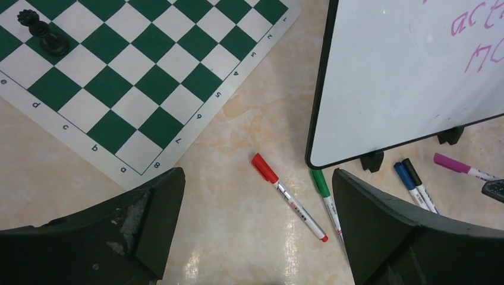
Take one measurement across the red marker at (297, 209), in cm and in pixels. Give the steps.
Physical size: about 14.0 cm
Edges: (253, 156), (324, 242)
Apparent size = sqrt((324 - 253)^2 + (242 - 156)^2) = 112 px
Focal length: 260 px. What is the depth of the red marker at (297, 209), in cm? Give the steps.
Distance = focal length * physical size / apparent size = 260 * 14.0 / 112 = 32.5 cm
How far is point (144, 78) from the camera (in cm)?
29.9
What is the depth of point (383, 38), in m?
0.230
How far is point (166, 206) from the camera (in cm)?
11.8
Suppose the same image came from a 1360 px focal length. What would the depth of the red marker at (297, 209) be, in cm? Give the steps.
Distance = focal length * physical size / apparent size = 1360 * 14.0 / 112 = 170.0 cm
